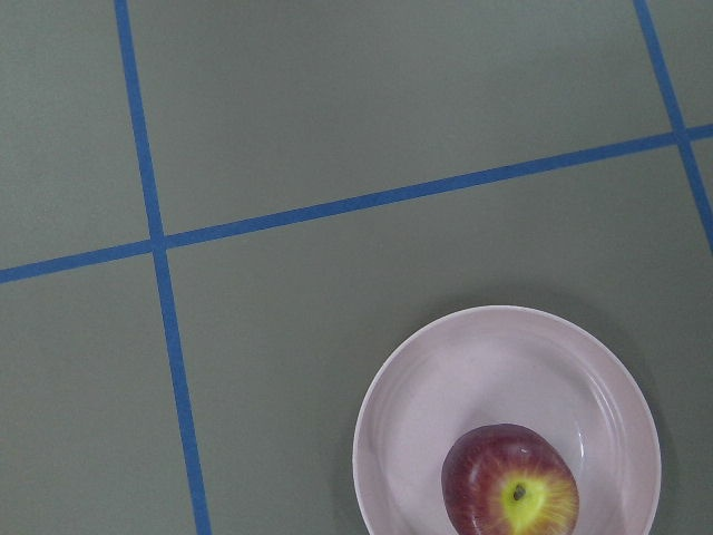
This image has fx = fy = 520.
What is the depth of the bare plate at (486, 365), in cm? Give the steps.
Real size ~ 19.3 cm
Edge pixels: (358, 420), (652, 420)
Apparent size = 652 - 358 = 294 px
Distance = focal length * real size / apparent size = 520 * 19.3 / 294 = 34.1 cm
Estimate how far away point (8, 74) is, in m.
0.403
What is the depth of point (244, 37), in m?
0.404
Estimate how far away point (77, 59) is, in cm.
40.4
